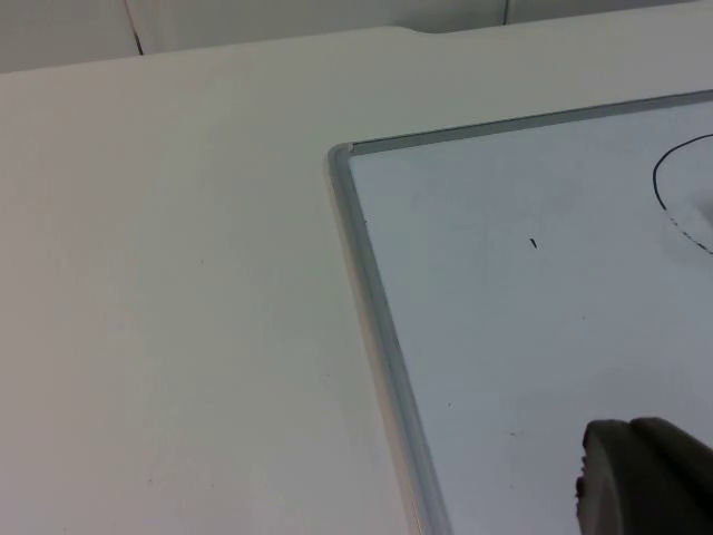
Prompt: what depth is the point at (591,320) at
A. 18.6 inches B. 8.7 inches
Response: A

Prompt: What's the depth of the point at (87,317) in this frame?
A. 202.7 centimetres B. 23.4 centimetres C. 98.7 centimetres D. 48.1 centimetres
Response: D

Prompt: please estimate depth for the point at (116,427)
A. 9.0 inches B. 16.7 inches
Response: B

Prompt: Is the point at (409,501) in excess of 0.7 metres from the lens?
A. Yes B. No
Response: B

